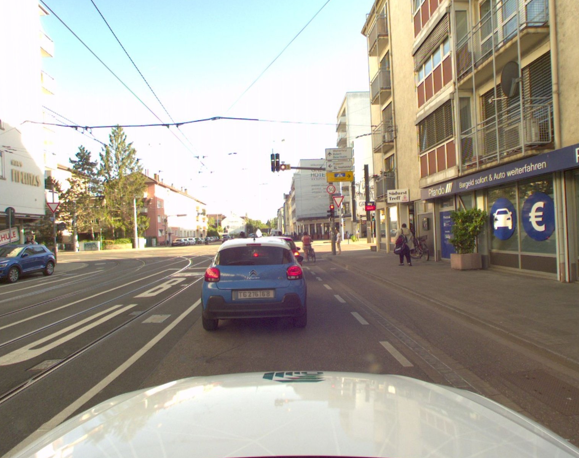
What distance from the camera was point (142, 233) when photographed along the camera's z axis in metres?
69.7

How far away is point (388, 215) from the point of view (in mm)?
21046

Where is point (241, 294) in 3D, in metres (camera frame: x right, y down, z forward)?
(-0.74, 0.98, 5.62)

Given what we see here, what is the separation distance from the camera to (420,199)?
1636cm

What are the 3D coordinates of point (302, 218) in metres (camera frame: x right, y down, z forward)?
(2.50, -1.98, 74.14)

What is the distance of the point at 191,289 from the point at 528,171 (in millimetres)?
9169

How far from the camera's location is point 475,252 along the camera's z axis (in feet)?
37.7

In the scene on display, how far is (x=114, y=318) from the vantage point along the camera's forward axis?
6937 mm

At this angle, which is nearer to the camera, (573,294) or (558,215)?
(573,294)

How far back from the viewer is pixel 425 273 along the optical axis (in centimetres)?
1134

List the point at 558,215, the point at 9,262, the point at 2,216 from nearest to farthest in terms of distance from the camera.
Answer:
the point at 558,215 < the point at 9,262 < the point at 2,216

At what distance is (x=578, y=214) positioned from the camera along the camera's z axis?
799 centimetres

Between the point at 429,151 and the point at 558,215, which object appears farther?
the point at 429,151

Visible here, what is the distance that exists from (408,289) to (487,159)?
5499 millimetres

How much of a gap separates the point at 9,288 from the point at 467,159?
16.3 metres

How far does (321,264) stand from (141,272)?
8444 mm

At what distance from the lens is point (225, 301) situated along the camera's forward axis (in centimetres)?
558

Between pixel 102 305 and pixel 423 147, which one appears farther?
pixel 423 147

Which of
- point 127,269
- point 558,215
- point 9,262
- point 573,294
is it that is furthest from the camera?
point 127,269

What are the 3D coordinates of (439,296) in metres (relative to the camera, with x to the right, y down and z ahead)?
(3.10, 1.38, 7.63)

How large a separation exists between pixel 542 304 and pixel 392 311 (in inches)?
98.2

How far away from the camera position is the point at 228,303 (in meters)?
5.60

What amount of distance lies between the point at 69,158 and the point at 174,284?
5824 centimetres
